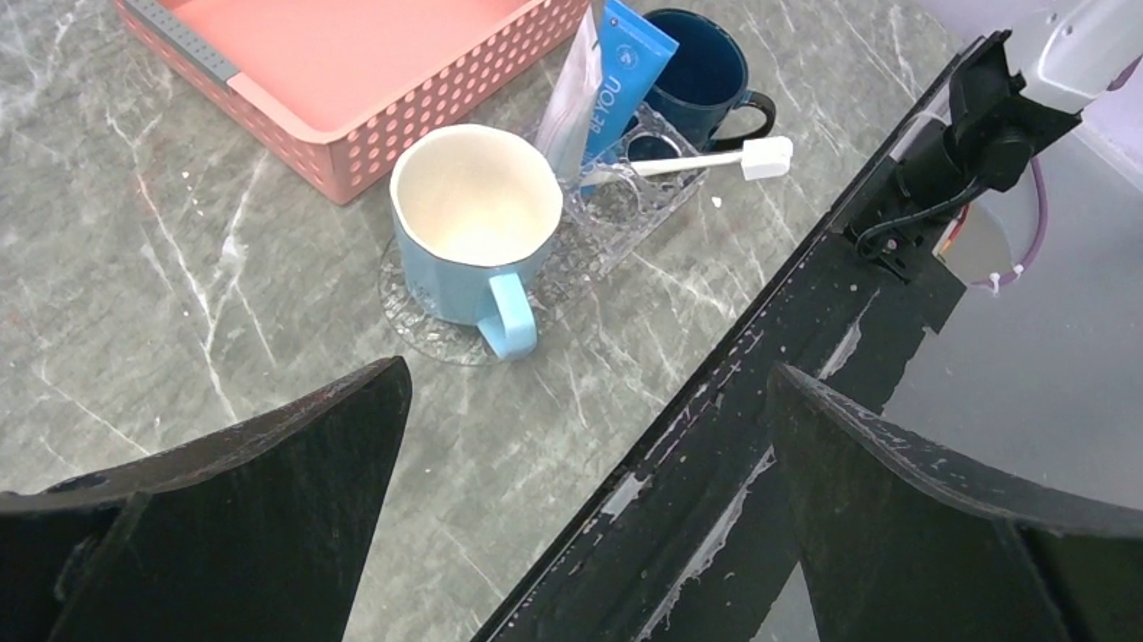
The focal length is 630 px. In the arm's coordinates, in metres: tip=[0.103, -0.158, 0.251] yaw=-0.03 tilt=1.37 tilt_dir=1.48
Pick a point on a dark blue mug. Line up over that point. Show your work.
Dark blue mug: pixel (702, 60)
Where the gripper would land: (477, 517)
Error right in the image ≈ 0.125 m
Error up in the image ≈ 0.327 m
Image right, in the arm's axes = (cos(yaw), sin(yaw)) = (cos(-0.03), sin(-0.03)) = (1.000, -0.030)
Image up, in the arm's axes = (-sin(yaw), cos(yaw)) = (0.030, 1.000)
Move = error right × image right + error up × image up = 0.125 × (1.000, -0.030) + 0.327 × (0.030, 1.000) = (0.135, 0.323) m
New position = tip + move = (0.103, -0.158) + (0.135, 0.323) = (0.238, 0.165) m
Length of the move = √(0.135² + 0.323²) = 0.350 m
Lined up before moving (within 0.02 m)? 0.350 ≥ 0.02, so no
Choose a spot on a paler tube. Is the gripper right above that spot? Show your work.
Paler tube: pixel (572, 88)
Where the gripper would land: (477, 517)
Error right in the image ≈ 0.012 m
Error up in the image ≈ 0.192 m
Image right, in the arm's axes = (cos(yaw), sin(yaw)) = (cos(-0.03), sin(-0.03)) = (1.000, -0.030)
Image up, in the arm's axes = (-sin(yaw), cos(yaw)) = (0.030, 1.000)
Move = error right × image right + error up × image up = 0.012 × (1.000, -0.030) + 0.192 × (0.030, 1.000) = (0.018, 0.192) m
New position = tip + move = (0.103, -0.158) + (0.018, 0.192) = (0.121, 0.034) m
Length of the move = √(0.018² + 0.192²) = 0.193 m
Lined up (within 0.02 m)? 0.193 ≥ 0.02, so no
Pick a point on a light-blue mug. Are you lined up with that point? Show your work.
Light-blue mug: pixel (478, 219)
Where the gripper would land: (477, 517)
Error right in the image ≈ -0.023 m
Error up in the image ≈ 0.155 m
Image right, in the arm's axes = (cos(yaw), sin(yaw)) = (cos(-0.03), sin(-0.03)) = (1.000, -0.030)
Image up, in the arm's axes = (-sin(yaw), cos(yaw)) = (0.030, 1.000)
Move = error right × image right + error up × image up = -0.023 × (1.000, -0.030) + 0.155 × (0.030, 1.000) = (-0.018, 0.156) m
New position = tip + move = (0.103, -0.158) + (-0.018, 0.156) = (0.085, -0.002) m
Length of the move = √((-0.018)² + 0.156²) = 0.157 m
Lined up (within 0.02 m)? 0.157 ≥ 0.02, so no
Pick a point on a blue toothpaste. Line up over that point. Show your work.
Blue toothpaste: pixel (632, 60)
Where the gripper would land: (477, 517)
Error right in the image ≈ 0.046 m
Error up in the image ≈ 0.225 m
Image right, in the arm's axes = (cos(yaw), sin(yaw)) = (cos(-0.03), sin(-0.03)) = (1.000, -0.030)
Image up, in the arm's axes = (-sin(yaw), cos(yaw)) = (0.030, 1.000)
Move = error right × image right + error up × image up = 0.046 × (1.000, -0.030) + 0.225 × (0.030, 1.000) = (0.053, 0.224) m
New position = tip + move = (0.103, -0.158) + (0.053, 0.224) = (0.156, 0.066) m
Length of the move = √(0.053² + 0.224²) = 0.230 m
Lined up before moving (within 0.02 m)? 0.230 ≥ 0.02, so no
